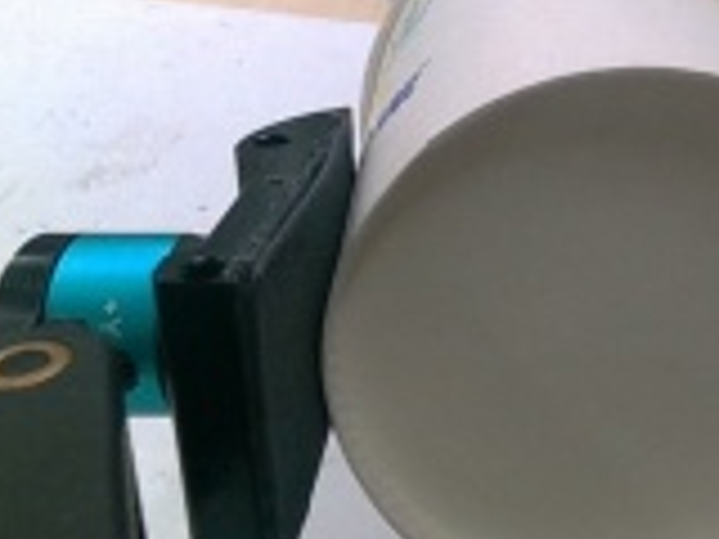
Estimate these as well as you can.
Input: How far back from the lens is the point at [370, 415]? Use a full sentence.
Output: The point at [370, 415] appears at a camera distance of 8.7 centimetres.
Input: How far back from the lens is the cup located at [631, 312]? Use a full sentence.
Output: The cup located at [631, 312] appears at a camera distance of 8.1 centimetres.
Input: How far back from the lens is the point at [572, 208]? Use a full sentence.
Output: The point at [572, 208] appears at a camera distance of 7.9 centimetres.
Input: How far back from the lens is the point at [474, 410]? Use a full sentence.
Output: The point at [474, 410] appears at a camera distance of 8.5 centimetres.
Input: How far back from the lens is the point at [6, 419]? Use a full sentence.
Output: The point at [6, 419] appears at a camera distance of 6.9 centimetres.
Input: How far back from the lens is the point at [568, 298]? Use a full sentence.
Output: The point at [568, 298] appears at a camera distance of 8.1 centimetres.
